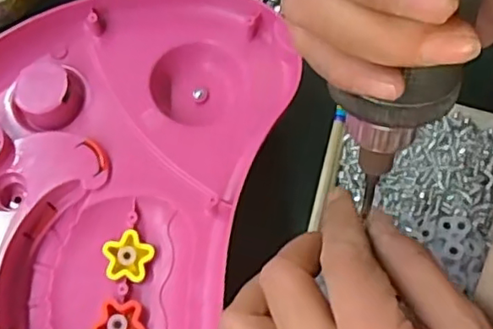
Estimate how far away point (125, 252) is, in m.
0.31
